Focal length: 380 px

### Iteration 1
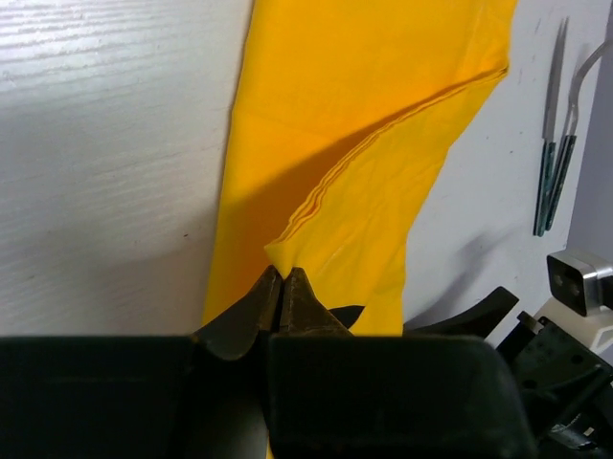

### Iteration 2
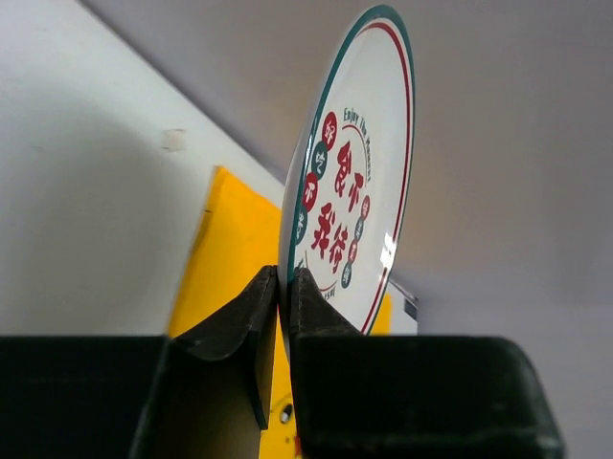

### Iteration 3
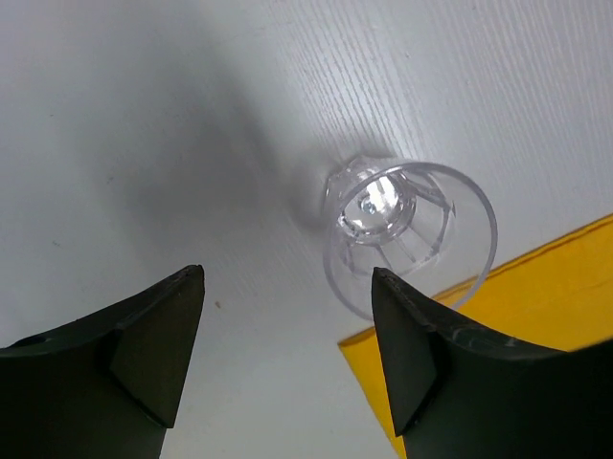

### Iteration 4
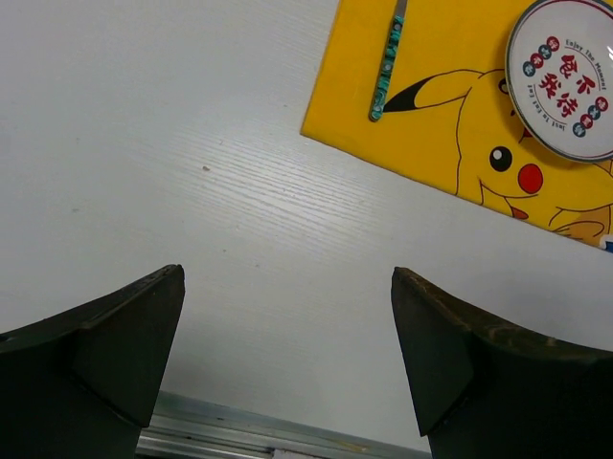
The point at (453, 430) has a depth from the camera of 89 mm.
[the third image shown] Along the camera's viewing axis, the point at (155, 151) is 242 mm out.
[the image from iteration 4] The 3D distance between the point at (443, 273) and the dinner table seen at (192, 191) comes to 272 mm.
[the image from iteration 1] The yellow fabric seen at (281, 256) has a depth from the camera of 158 mm.
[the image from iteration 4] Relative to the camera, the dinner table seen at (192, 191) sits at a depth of 353 mm.
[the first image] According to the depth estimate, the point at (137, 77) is 152 mm from the camera.
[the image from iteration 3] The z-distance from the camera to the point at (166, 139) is 240 mm.
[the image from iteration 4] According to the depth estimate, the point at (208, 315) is 350 mm from the camera.
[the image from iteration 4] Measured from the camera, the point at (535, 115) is 428 mm away.
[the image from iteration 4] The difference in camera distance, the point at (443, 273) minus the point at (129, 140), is 55 mm.
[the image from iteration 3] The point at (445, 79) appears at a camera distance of 233 mm.
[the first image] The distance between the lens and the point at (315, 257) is 203 mm.
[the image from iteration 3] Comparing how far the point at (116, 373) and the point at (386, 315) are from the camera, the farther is the point at (386, 315).
